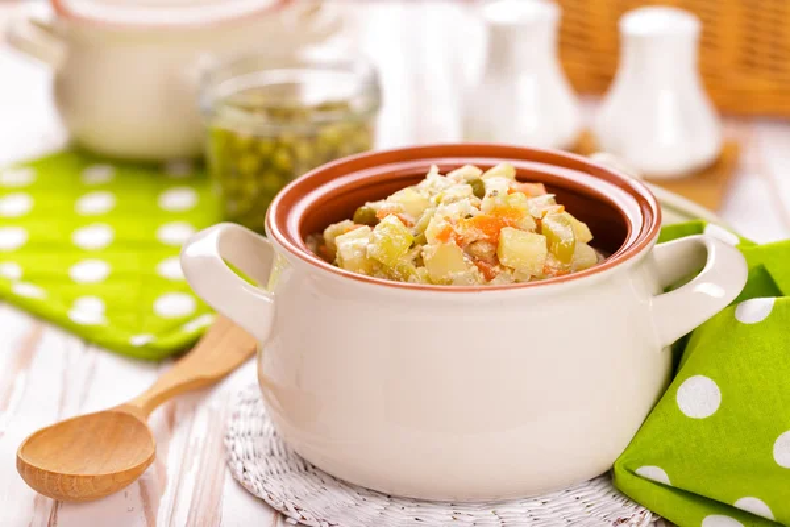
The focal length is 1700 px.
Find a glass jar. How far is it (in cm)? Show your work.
Location: (282, 124)
Edge pixels: (210, 170), (371, 67)
Span in pixels = √((371 - 210)² + (170 - 67)²) = 191 px
Real span ≈ 9.2 cm
Depth = focal length · real span / span in pixels = 1700 · 9.2 / 191 = 81.9 cm
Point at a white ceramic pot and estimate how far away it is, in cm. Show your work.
Location: (462, 341)
Edge pixels: (198, 294), (723, 306)
Span in pixels = √((723 - 198)² + (306 - 294)²) = 525 px
Real span ≈ 17.7 cm
Depth = focal length · real span / span in pixels = 1700 · 17.7 / 525 = 57.3 cm
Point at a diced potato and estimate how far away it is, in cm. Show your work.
Location: (389, 241)
Edge pixels: (379, 261), (399, 220)
Span in pixels = √((399 - 379)² + (261 - 220)²) = 46 px
Real span ≈ 1.6 cm
Depth = focal length · real span / span in pixels = 1700 · 1.6 / 46 = 59.1 cm
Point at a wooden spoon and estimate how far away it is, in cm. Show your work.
Location: (123, 427)
Edge pixels: (36, 490), (252, 337)
Span in pixels = √((252 - 36)² + (490 - 337)²) = 265 px
Real span ≈ 9.6 cm
Depth = focal length · real span / span in pixels = 1700 · 9.6 / 265 = 61.6 cm
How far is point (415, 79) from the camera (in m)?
1.026
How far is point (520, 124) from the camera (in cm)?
87.0
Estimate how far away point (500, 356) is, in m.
0.557
